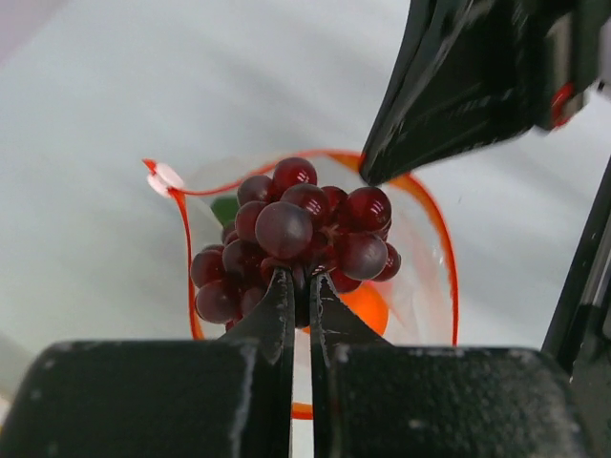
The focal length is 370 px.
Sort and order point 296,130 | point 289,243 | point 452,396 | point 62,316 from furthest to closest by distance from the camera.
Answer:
point 296,130 → point 62,316 → point 289,243 → point 452,396

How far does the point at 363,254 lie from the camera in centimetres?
14.3

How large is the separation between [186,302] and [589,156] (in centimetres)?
55.5

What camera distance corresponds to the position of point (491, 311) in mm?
431

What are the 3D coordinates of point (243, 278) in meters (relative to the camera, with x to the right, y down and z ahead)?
(-0.027, 0.019, 0.155)

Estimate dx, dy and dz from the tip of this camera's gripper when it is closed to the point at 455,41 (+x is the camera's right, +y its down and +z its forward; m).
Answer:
(0.063, -0.097, 0.004)

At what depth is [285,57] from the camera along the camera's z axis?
1.546ft

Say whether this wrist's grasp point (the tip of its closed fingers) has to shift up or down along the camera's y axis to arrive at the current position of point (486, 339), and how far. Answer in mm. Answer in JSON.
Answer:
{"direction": "down", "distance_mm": 104}

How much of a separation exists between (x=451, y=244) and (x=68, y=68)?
0.49m

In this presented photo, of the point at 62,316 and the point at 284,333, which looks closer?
the point at 284,333

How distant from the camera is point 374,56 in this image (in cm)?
49.3

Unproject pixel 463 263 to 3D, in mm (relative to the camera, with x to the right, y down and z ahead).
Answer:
(183, 38, 440)

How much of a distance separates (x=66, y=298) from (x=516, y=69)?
415 millimetres

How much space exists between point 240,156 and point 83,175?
0.554ft

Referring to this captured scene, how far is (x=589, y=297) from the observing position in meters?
0.46

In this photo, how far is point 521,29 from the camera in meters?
0.15

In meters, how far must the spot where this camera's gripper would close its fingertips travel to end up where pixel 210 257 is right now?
0.05

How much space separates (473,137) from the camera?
0.18 m

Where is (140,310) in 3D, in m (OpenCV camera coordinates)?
(-0.170, 0.080, 0.377)

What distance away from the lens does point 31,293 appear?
365 mm

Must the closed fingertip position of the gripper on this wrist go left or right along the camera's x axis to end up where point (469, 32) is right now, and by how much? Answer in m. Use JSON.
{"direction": "right", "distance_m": 0.068}

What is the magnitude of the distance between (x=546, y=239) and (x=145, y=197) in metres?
0.48

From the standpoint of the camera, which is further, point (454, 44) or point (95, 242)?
point (95, 242)

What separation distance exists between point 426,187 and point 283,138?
18.4 cm

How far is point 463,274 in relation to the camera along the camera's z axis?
17.20 inches

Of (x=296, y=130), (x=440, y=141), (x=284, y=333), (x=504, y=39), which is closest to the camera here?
(x=284, y=333)
